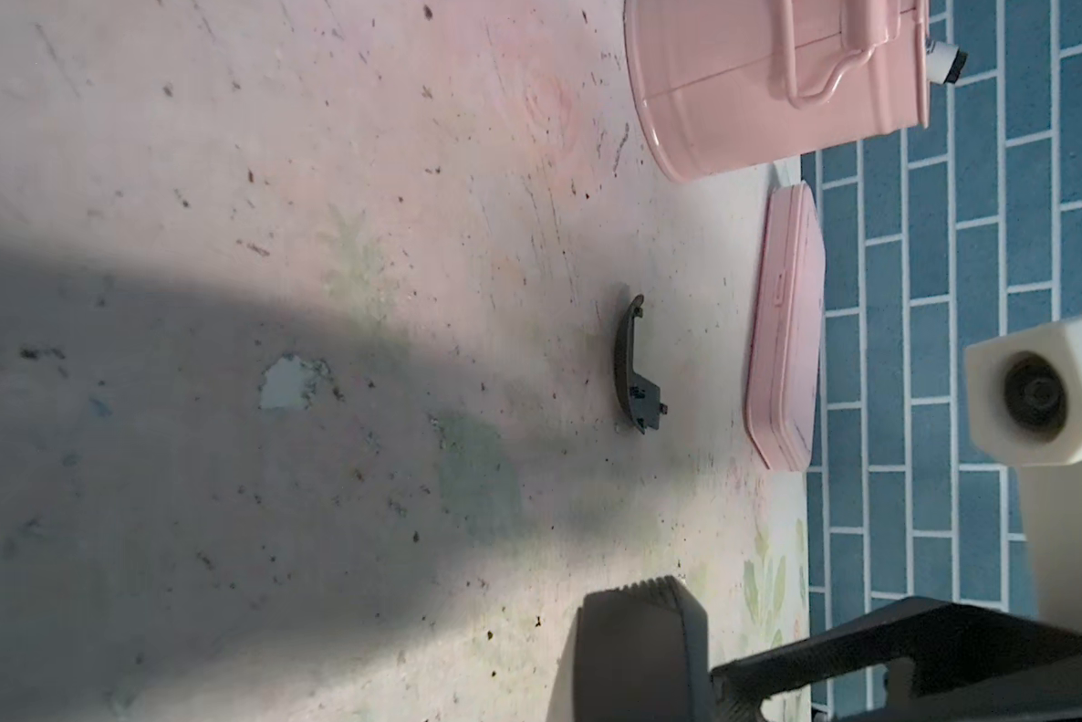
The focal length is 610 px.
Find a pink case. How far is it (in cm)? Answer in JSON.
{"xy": [790, 281], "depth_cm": 42.0}
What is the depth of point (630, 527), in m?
0.265
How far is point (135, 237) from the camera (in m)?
0.102
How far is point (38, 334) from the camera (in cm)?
9.2
